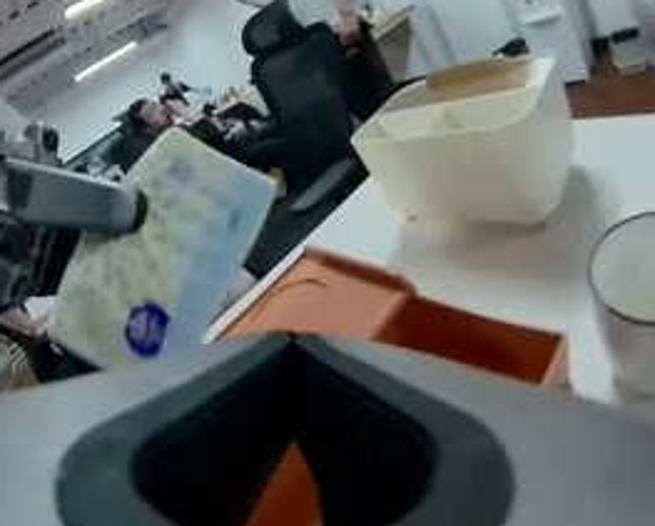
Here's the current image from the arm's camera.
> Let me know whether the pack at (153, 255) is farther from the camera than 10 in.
No.
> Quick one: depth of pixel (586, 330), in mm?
About 256 mm.
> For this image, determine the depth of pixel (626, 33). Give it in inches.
About 54.5 in.
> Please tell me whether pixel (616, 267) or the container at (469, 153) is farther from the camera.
The container at (469, 153).
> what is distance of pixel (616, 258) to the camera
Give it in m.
About 0.194 m.
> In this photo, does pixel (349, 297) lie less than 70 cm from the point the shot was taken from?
Yes.
